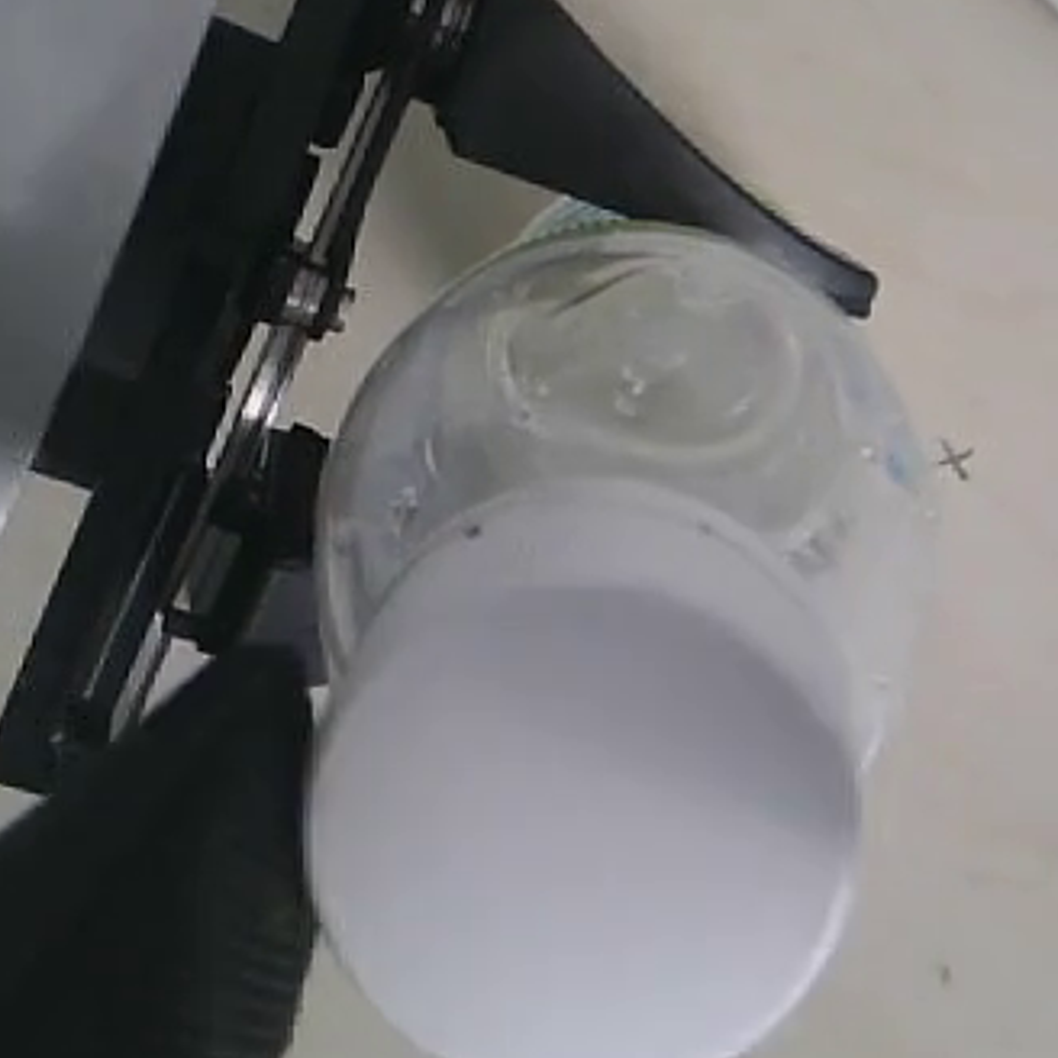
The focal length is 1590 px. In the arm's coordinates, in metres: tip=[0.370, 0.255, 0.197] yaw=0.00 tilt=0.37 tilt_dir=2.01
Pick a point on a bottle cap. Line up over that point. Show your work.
Bottle cap: at (582, 846)
Going straight down, the gripper lands at: (723, 762)
Offset right in the picture: about -0.008 m
Offset up in the picture: about -0.004 m
Picture right, in the arm's axes = (cos(yaw), sin(yaw)) = (cos(0.00), sin(0.00)) = (1.000, 0.000)
Picture up, in the arm's axes = (-sin(yaw), cos(yaw)) = (0.000, 1.000)
Move = offset right * picture right + offset up * picture up = -0.008 * (1.000, 0.000) + (-0.004) * (0.000, 1.000) = (-0.008, -0.004) m
Goal = tip + move = (0.370, 0.255) + (-0.008, -0.004) = (0.362, 0.251) m
Length of the move = sqrt((-0.008)^2 + (-0.004)^2) = 0.009 m
Lined up to begin with (within 0.02 m)? 0.009 < 0.02, so yes
